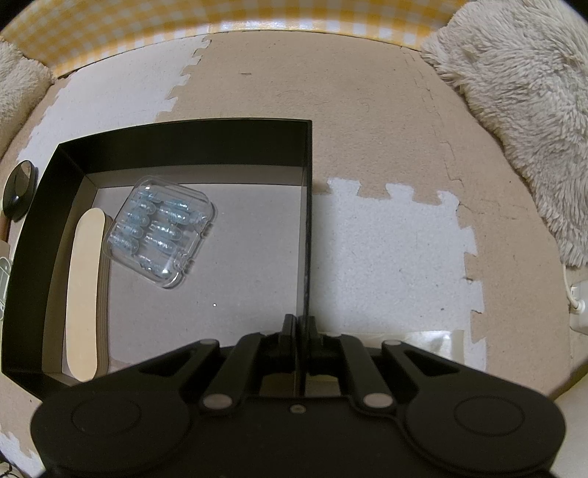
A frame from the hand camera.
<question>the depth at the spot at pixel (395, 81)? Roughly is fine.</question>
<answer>~26 cm.</answer>
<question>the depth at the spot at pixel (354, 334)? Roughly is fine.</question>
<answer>~17 cm.</answer>
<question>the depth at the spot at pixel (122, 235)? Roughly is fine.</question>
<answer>~17 cm.</answer>
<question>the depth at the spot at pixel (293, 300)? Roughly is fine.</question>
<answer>~18 cm.</answer>
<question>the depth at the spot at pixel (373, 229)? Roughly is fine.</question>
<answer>~20 cm.</answer>
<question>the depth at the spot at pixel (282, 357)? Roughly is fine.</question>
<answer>~9 cm.</answer>
